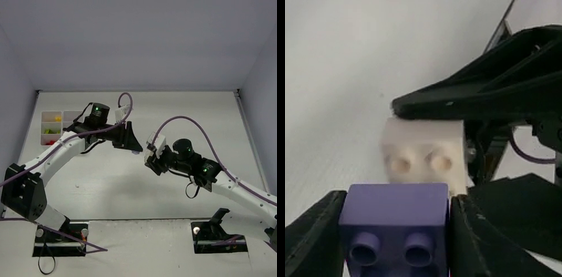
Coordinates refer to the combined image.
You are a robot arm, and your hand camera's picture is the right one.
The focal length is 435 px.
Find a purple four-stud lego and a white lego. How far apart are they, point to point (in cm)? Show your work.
Purple four-stud lego: pixel (396, 240), depth ≈ 12.3 cm
White lego: pixel (424, 158), depth ≈ 16.7 cm
Offset across the image ≈ 2.5 cm
Depth offset = 16.7 - 12.3 = 4.4 cm
Distance = √(offset across the image² + depth offset²) = √(2.5² + 4.4²) = 5.1 cm
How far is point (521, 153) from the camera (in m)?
0.617
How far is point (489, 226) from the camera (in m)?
0.110
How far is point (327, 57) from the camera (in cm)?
36.3
